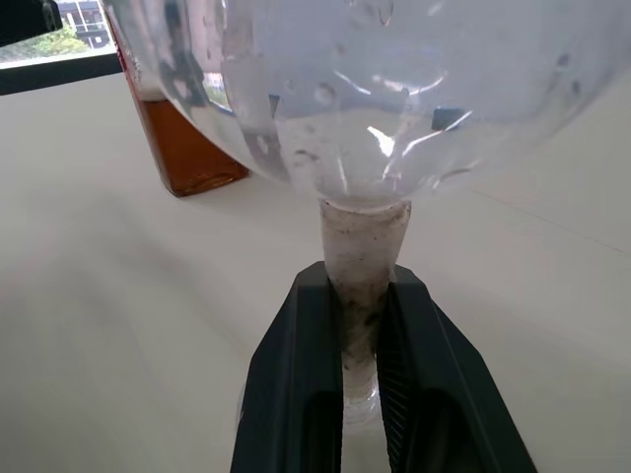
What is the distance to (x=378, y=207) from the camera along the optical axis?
2.54 inches

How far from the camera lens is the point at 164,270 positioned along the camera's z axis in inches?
7.85

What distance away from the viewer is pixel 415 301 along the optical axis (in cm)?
7.3

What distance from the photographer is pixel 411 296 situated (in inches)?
2.93

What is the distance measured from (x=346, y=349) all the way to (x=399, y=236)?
0.092 ft

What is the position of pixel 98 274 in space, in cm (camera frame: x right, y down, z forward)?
(-11.1, 2.0, 20.1)

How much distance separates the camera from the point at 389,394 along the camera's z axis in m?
0.072

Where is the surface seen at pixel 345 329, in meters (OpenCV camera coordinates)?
(0.007, 0.019, 0.079)

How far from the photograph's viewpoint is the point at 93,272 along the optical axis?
20.3 centimetres

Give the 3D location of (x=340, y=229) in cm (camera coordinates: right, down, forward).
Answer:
(0.5, -0.1, 6.7)

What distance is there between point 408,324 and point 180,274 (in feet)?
0.495

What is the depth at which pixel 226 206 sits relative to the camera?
0.824 feet

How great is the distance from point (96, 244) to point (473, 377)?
0.224 metres

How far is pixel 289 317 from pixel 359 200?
25 mm

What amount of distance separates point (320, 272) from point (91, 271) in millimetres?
171

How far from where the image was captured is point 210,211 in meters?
0.248

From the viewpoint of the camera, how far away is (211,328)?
0.162 meters
